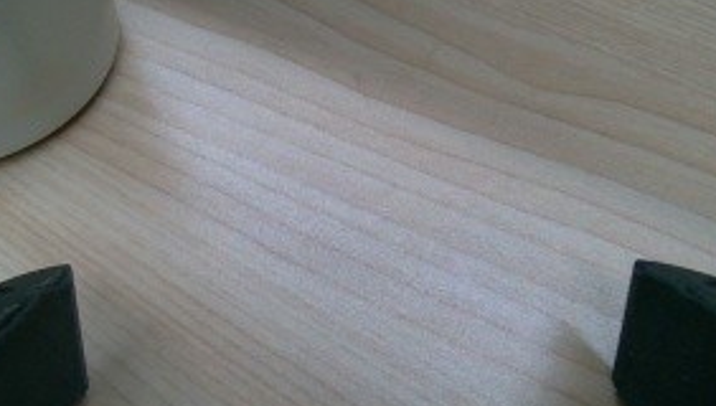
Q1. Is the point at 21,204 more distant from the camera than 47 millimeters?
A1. yes

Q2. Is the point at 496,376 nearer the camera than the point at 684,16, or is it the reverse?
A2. the point at 496,376

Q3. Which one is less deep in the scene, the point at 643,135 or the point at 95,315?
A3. the point at 95,315

